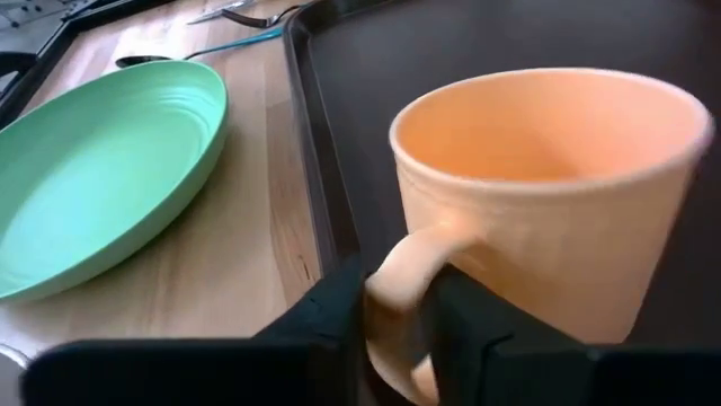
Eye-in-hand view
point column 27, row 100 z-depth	19 inches
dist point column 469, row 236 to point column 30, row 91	25 inches
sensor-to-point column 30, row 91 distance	19 inches
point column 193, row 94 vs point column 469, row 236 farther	point column 193, row 94
